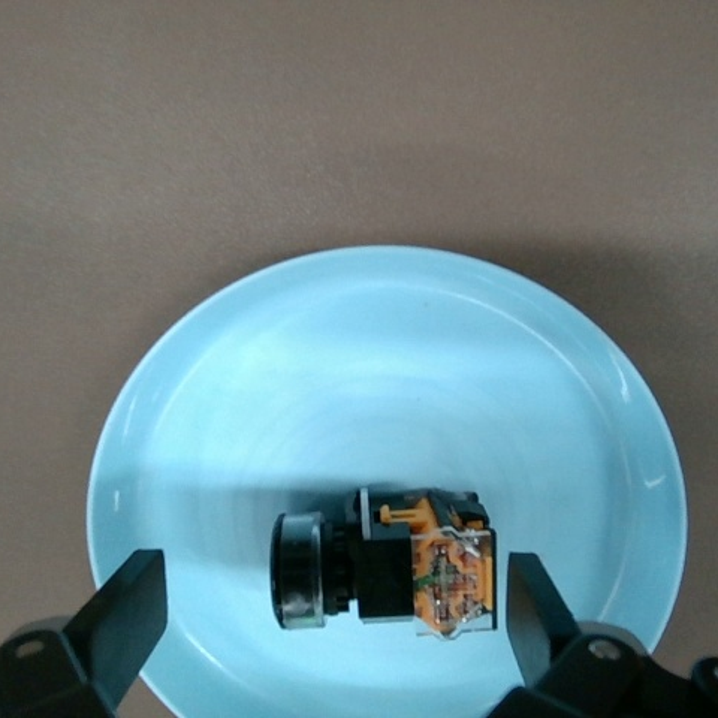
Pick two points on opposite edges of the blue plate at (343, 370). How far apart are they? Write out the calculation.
Actual span: about 18.3 cm
Edge pixels: (90, 482), (681, 482)
Apparent span = 681 - 90 = 591 px
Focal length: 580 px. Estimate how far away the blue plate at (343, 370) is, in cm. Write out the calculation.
Distance from the camera = focal length * actual span / apparent span = 580 * 18.3 / 591 = 18.0 cm
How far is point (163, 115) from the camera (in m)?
0.177
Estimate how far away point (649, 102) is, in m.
0.173
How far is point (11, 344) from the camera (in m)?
0.193
